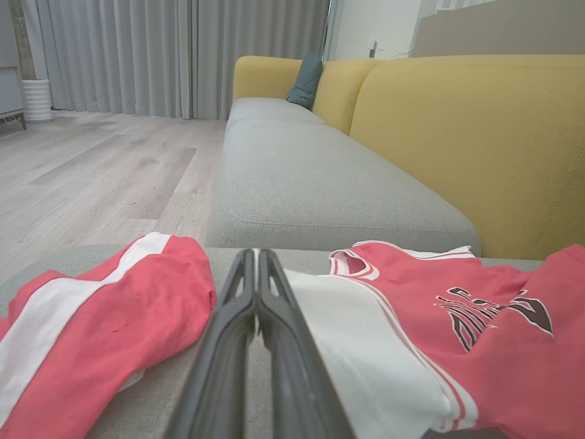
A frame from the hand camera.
Tell me the distance between the camera and point [113, 81]. Answer: 312.7 cm
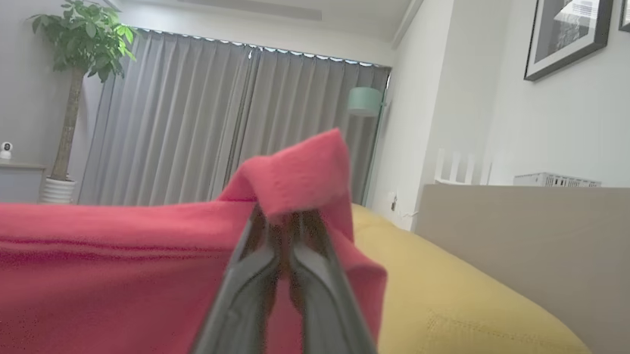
Tell me the distance between the camera and point [512, 172]. Answer: 156.6 cm
